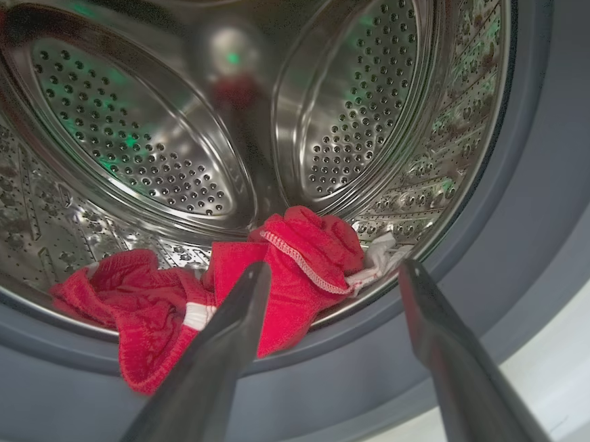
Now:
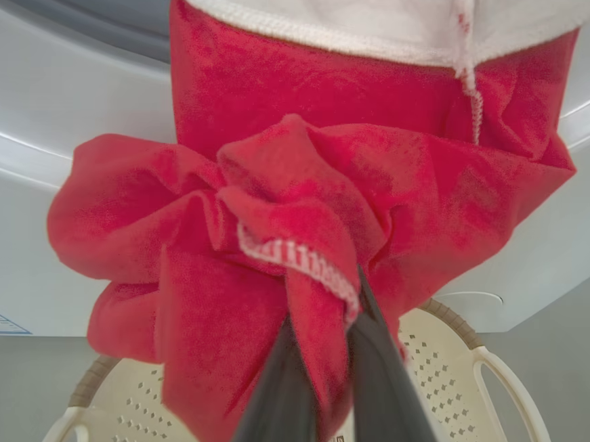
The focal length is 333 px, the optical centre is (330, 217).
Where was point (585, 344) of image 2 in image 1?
out of view
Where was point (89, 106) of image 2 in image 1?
out of view
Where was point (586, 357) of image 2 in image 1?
out of view
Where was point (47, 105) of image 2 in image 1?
out of view
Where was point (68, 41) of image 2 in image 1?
out of view
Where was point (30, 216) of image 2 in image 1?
out of view
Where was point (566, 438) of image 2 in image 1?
out of view
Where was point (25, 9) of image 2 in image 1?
out of view
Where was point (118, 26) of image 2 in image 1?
out of view
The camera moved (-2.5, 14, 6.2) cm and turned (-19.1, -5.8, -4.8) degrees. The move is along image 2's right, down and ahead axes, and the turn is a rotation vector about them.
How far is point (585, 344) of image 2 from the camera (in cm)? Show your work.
Match in image 1: out of view, so can't triangulate
Depth by eye ~ 42.4 cm
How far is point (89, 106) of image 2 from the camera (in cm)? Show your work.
Match in image 1: out of view, so can't triangulate
Depth by eye ~ 15.5 cm
